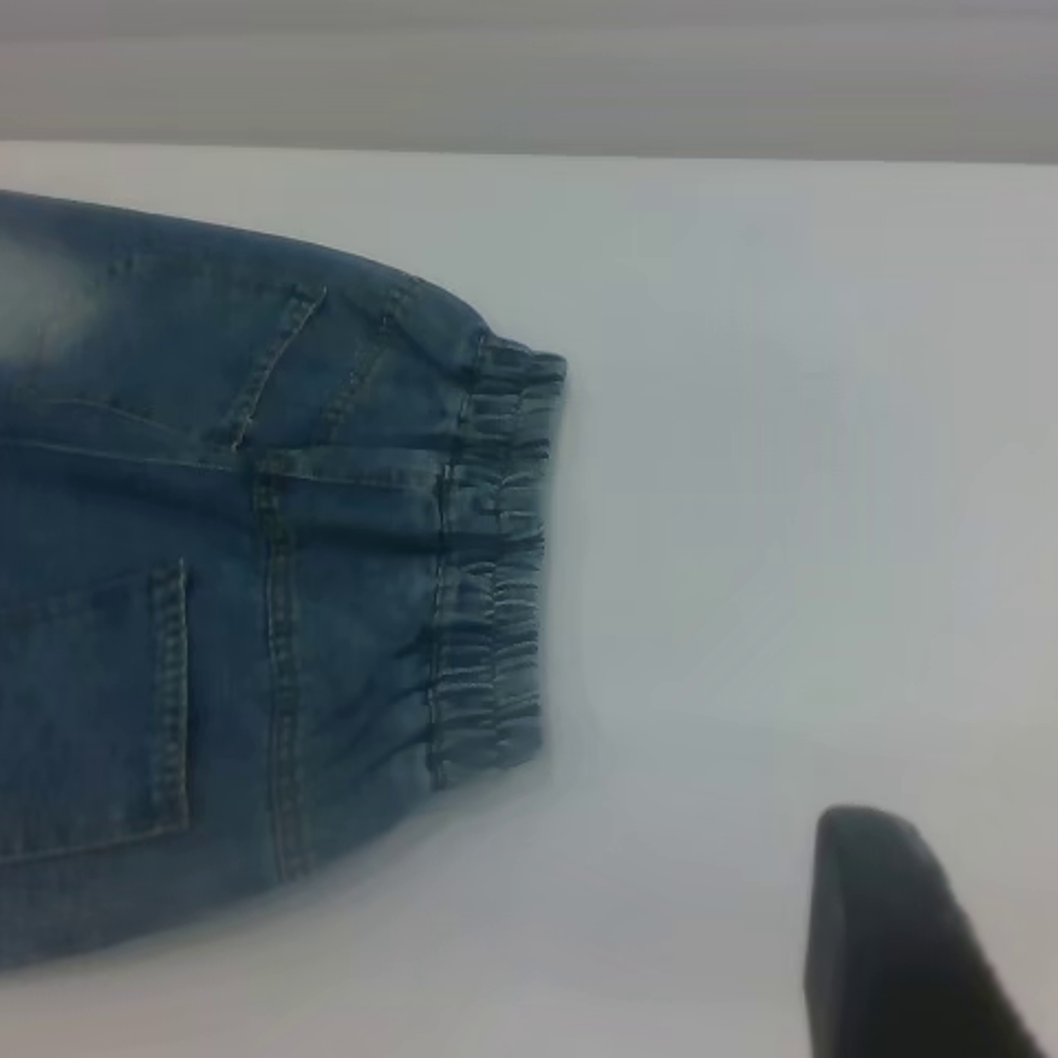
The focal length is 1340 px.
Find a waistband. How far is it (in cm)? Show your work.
Location: (486, 565)
Opposite edges: (441, 560), (538, 566)
Size in pixels = √((538 − 441)² + (566 − 560)²) = 97 px
Physical size ≈ 3.9 cm
Distance from the camera = focal length × physical size ÷ size in pixels = 1340 × 3.9 ÷ 97 = 53.9 cm
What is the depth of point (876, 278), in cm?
64.6
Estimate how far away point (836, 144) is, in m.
0.746
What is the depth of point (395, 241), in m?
0.679
